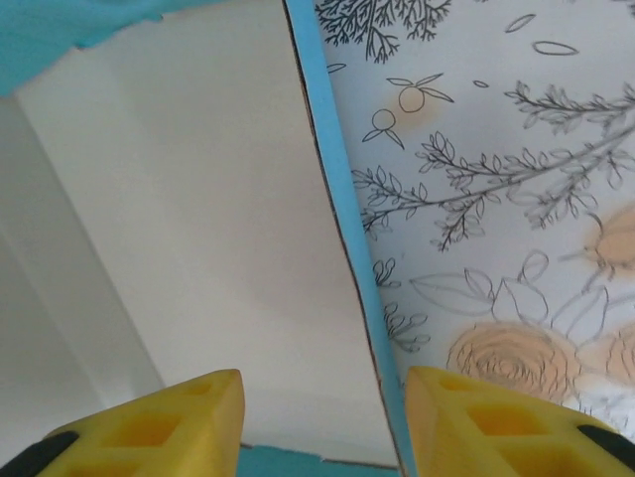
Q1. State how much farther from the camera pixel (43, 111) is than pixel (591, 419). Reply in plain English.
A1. Along the viewing axis, pixel (43, 111) lies beyond pixel (591, 419) by 8.3 cm.

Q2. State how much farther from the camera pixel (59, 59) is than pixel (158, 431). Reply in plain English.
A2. Along the viewing axis, pixel (59, 59) lies beyond pixel (158, 431) by 6.2 cm.

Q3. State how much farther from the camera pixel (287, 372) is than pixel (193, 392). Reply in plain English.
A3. Along the viewing axis, pixel (287, 372) lies beyond pixel (193, 392) by 8.9 cm.

